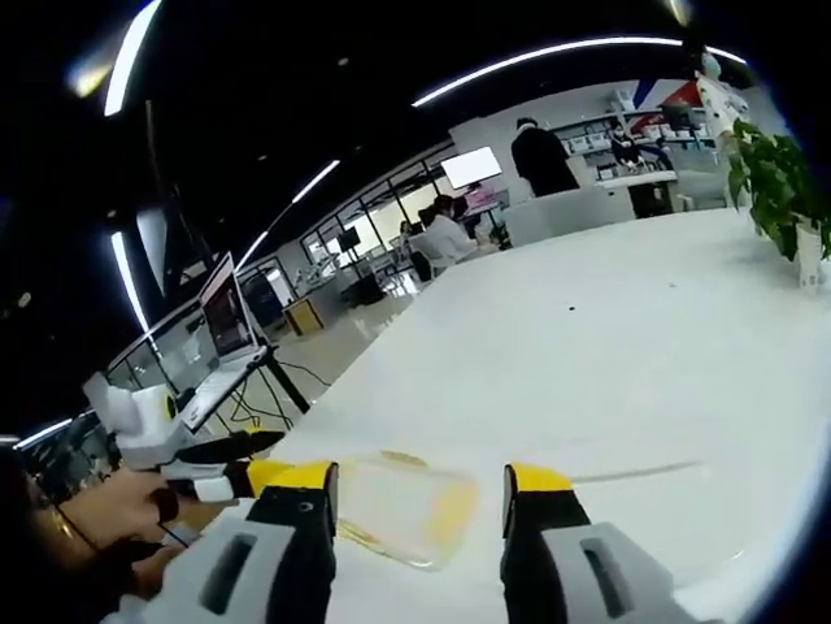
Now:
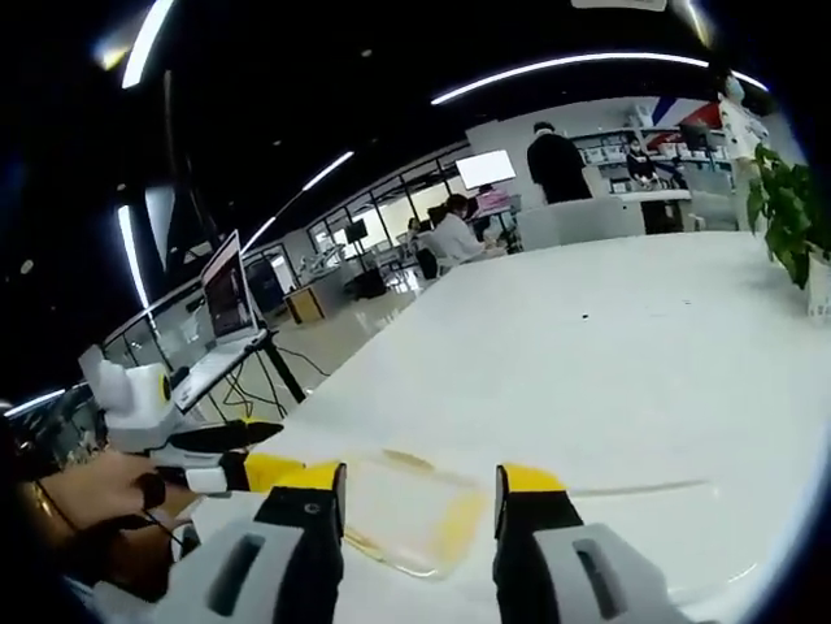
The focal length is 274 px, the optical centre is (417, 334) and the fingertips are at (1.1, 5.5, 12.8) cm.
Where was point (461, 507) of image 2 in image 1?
[454, 501]
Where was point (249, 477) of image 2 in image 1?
[253, 484]
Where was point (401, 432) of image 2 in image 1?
[399, 433]
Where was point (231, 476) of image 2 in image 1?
[237, 484]
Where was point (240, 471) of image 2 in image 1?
[245, 478]
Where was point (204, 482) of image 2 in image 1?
[212, 492]
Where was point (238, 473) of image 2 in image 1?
[243, 481]
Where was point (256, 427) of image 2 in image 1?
[259, 436]
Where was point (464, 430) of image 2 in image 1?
[457, 428]
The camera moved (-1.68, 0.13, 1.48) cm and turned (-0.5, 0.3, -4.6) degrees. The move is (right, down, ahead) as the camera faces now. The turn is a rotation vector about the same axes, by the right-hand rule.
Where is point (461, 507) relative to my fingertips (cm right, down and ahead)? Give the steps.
Match in image 1: (454, 501)
Lens distortion: too large to triangulate
Depth by eye ≈ 20.5 cm
Right of the camera ≈ 3.9 cm
Down from the camera ≈ 15.4 cm
Offset = (right, down, depth) - fingertips = (3.9, 15.4, 20.5) - (1.1, 5.5, 12.8) = (2.8, 9.9, 7.7) cm
Between the fingers? no
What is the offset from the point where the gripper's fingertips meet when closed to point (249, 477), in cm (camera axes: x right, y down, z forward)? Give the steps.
Match in image 1: (253, 484)
Lens distortion: too large to triangulate
Depth by eye ≈ 16.2 cm
Right of the camera ≈ -13.0 cm
Down from the camera ≈ 11.1 cm
Offset = (right, down, depth) - fingertips = (-13.0, 11.1, 16.2) - (1.1, 5.5, 12.8) = (-14.1, 5.6, 3.4) cm
Between the fingers? no
